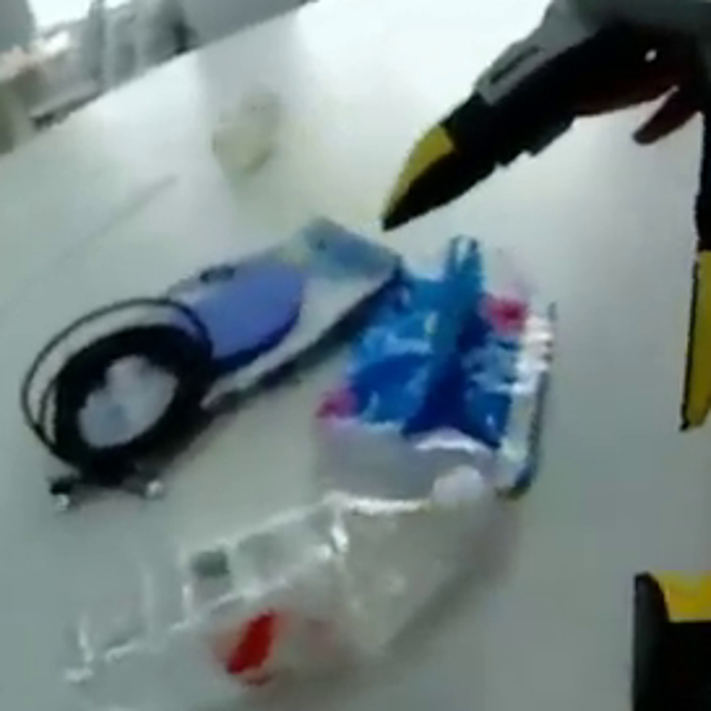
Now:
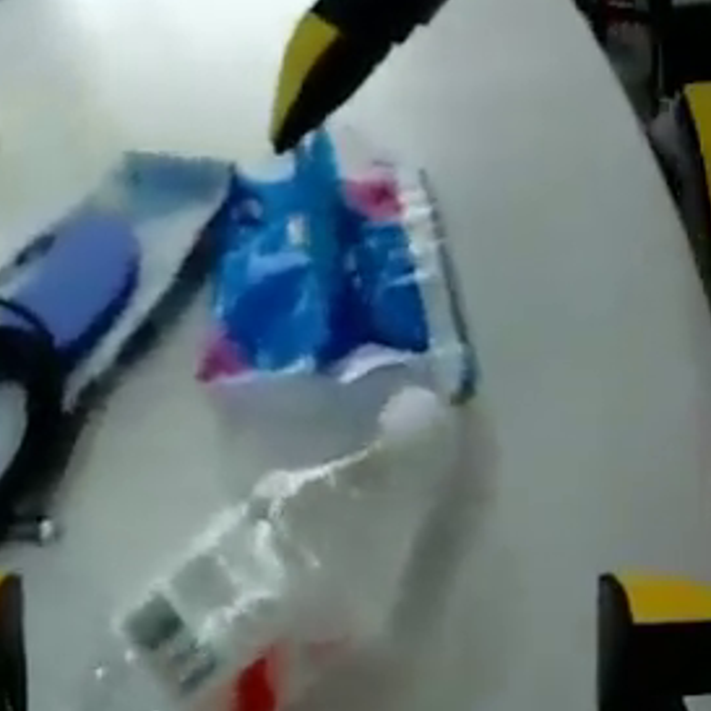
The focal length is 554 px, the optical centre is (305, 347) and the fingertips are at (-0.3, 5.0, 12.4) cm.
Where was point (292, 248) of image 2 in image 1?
[423, 338]
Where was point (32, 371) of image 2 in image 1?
[185, 367]
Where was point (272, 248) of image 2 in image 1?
[407, 333]
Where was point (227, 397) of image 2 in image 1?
[330, 434]
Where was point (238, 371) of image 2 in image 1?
[345, 417]
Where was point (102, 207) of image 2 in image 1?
[285, 258]
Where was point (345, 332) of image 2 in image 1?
[435, 413]
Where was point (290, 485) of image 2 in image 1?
[346, 505]
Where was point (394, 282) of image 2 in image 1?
[493, 388]
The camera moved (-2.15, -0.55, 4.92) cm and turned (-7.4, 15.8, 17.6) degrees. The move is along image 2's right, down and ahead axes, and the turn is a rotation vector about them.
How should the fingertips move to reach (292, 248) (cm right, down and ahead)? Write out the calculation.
In image 1: (423, 338)
Lens distortion: small
With the camera's turn undone = (423, 338) rotated by (7.4, -15.8, -17.6) degrees = (252, 255)
Parallax in x = 252 - 292 = -40 px
Pixels from centre = 252 - 305 = -53 px
Depth = (focal length * move right - pixels from centre * move ahead) / parallax = (554 * (-2.15) - (-53) * 4.92) / (-40) = (-1191.1 - (-260.76)) / (-40) = -930.34 / (-40) = 23.3 cm
Right of the camera = (x - centre x) * depth / focal length = (292 - 305) * 23.3 / 554 = -0.5 cm
Down from the camera = (y - centre y) * depth / focal length = (248 - 347) * 23.3 / 554 = -4.2 cm
Offset = (right, down, depth) - fingertips = (-0.5, -4.2, 23.3) - (-0.3, 5.0, 12.4) = (-0.2, -9.2, 10.9) cm
Between the fingers? no
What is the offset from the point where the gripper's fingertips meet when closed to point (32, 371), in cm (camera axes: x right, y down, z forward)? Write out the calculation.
In image 1: (185, 367)
Lens distortion: too large to triangulate
Estimated depth ≈ 23.3 cm
Right of the camera ≈ -12.6 cm
Down from the camera ≈ 1.1 cm
Offset = (right, down, depth) - fingertips = (-12.6, 1.1, 23.3) - (-0.3, 5.0, 12.4) = (-12.3, -3.9, 10.9) cm
Between the fingers? no
